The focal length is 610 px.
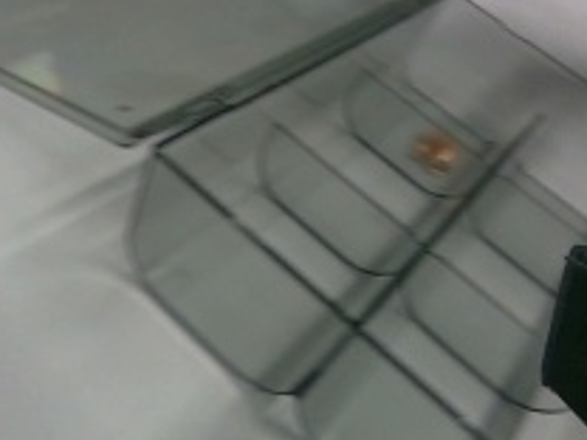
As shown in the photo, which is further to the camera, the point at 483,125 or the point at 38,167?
the point at 483,125

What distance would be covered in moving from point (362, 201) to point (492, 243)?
0.053 meters

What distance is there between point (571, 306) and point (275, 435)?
0.087 metres

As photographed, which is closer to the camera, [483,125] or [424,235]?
[424,235]

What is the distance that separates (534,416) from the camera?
0.632 ft

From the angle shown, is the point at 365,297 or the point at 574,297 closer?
the point at 574,297

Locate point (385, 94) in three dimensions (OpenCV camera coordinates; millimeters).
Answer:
(38, -54, 274)

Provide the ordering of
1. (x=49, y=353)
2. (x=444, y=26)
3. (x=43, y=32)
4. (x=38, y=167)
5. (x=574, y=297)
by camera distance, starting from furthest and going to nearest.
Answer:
(x=444, y=26)
(x=43, y=32)
(x=38, y=167)
(x=49, y=353)
(x=574, y=297)

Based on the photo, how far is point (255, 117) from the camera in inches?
7.28

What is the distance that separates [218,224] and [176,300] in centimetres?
3.6

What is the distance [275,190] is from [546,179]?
13.4 centimetres

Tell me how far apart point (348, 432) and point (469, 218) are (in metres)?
0.124

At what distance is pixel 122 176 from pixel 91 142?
1.7cm

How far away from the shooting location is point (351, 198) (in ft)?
0.734

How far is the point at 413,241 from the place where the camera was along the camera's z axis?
0.223 metres

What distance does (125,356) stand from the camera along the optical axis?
0.150m

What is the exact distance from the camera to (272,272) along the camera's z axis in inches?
5.23

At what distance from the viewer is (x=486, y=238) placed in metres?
0.241

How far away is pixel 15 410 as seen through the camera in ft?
0.427

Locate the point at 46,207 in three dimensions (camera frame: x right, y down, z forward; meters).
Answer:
(-0.072, -0.004, 0.170)

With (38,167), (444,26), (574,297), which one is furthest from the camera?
(444,26)

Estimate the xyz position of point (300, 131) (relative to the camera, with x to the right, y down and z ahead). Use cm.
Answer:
(0.2, -3.3, 23.1)

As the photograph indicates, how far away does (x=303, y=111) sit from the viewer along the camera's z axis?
21.9 centimetres
